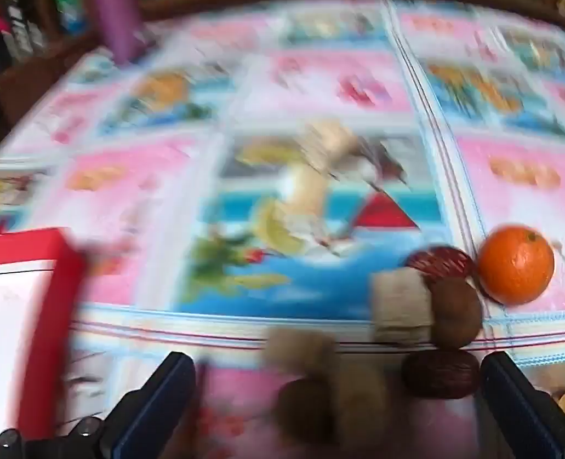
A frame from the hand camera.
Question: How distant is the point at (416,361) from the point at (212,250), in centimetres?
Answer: approximately 10.6 centimetres

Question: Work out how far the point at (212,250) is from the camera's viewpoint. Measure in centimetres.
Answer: approximately 16.3 centimetres

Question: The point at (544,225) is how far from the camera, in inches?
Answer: approximately 5.7 inches

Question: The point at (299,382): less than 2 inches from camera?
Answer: no

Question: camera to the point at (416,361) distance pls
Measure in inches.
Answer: approximately 4.1 inches

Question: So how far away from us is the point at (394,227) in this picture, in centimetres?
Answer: approximately 15.7 centimetres

